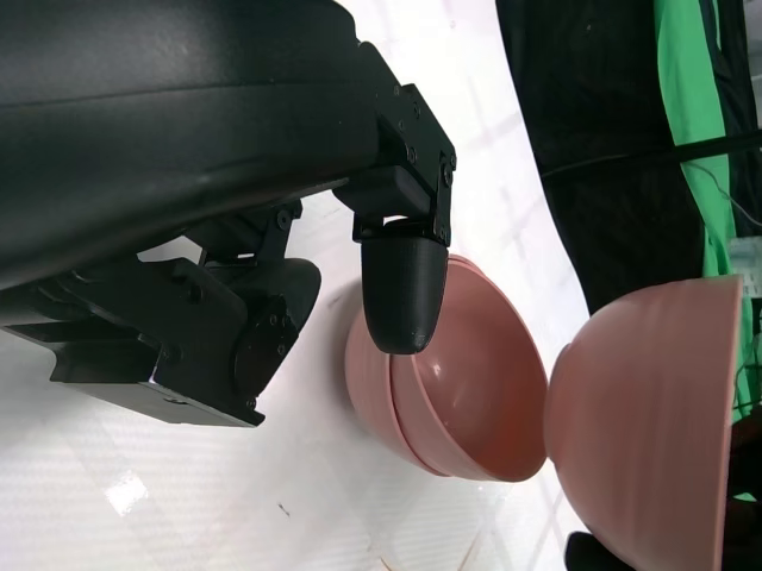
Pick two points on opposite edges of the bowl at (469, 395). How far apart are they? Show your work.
True size: about 12.0 cm
Opposite edges: (469, 263), (469, 478)
Size in the image = 478 - 263 = 215 px
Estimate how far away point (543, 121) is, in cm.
77.8
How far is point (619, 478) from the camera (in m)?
0.16
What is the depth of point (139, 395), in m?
0.09
